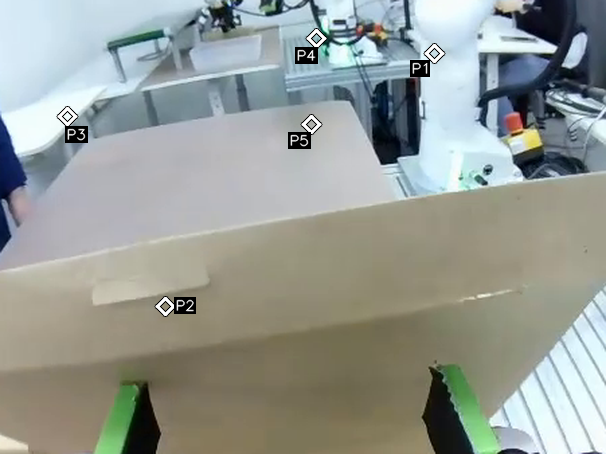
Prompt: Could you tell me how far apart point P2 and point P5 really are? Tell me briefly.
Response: 850 mm or so.

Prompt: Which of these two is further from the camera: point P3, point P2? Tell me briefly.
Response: Farther: point P3

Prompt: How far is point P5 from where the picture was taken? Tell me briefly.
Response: It's about 929 mm away.

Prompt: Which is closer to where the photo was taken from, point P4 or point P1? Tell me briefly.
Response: That would be point P1.

